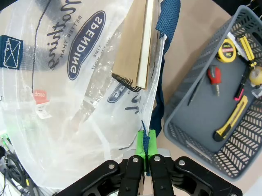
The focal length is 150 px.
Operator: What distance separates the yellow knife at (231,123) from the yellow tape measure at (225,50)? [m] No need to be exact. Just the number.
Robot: 0.18
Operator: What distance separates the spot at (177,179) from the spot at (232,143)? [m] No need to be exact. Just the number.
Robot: 0.31
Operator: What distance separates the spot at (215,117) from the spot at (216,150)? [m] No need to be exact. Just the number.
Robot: 0.09
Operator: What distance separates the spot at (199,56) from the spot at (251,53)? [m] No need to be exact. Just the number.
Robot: 0.14
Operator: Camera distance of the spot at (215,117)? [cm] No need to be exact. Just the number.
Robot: 32
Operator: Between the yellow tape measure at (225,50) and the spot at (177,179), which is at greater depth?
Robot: yellow tape measure at (225,50)
